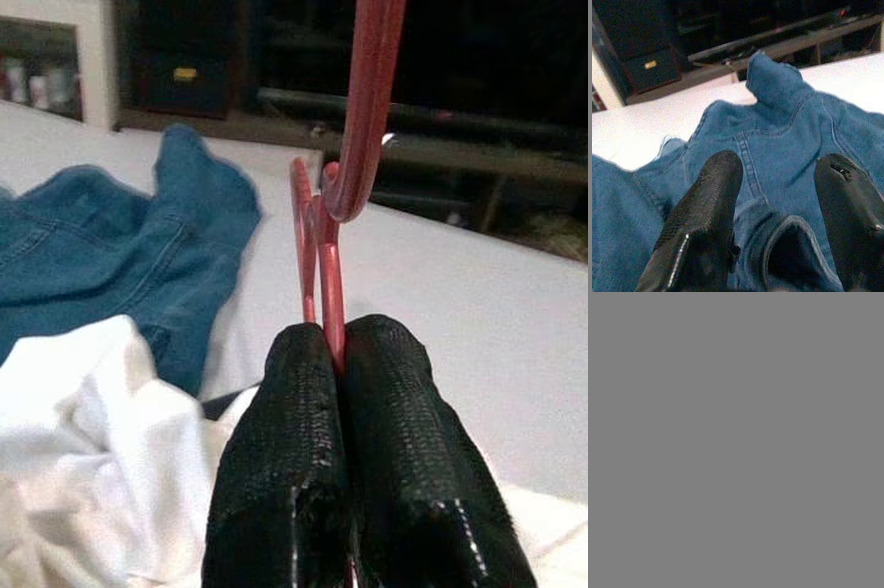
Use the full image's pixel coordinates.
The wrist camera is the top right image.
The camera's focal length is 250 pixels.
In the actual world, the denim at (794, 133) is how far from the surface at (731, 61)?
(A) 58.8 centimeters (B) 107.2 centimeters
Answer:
(B)
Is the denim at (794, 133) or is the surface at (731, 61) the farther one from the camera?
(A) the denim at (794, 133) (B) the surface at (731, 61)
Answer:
(B)
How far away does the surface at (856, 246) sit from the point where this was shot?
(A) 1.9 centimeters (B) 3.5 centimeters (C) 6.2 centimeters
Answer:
(C)
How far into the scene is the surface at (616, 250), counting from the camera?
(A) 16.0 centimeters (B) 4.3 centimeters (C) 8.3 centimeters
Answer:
(A)
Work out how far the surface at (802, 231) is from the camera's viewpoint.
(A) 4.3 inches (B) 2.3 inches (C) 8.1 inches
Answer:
(A)
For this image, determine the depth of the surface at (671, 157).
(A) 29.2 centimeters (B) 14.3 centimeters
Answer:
(A)
